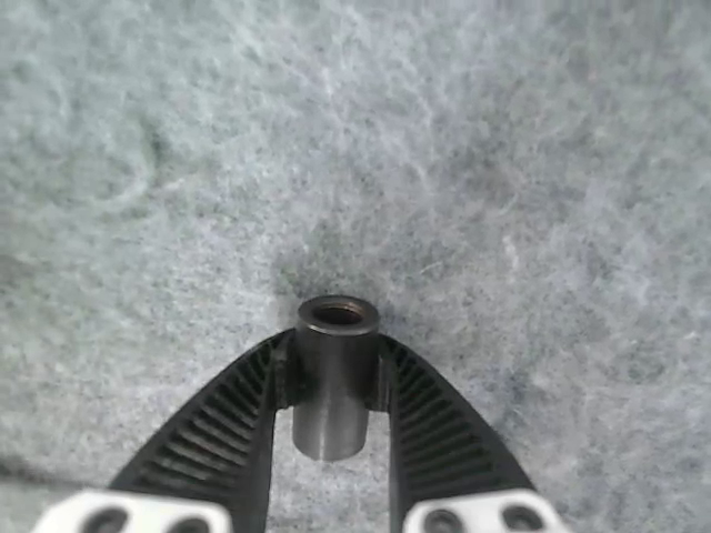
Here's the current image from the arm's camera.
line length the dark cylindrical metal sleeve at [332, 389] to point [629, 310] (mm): 71
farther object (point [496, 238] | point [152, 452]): point [496, 238]
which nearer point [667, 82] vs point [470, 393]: point [667, 82]
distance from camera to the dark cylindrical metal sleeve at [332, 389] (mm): 108
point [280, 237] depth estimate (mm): 114
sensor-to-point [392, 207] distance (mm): 112
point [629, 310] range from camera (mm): 117
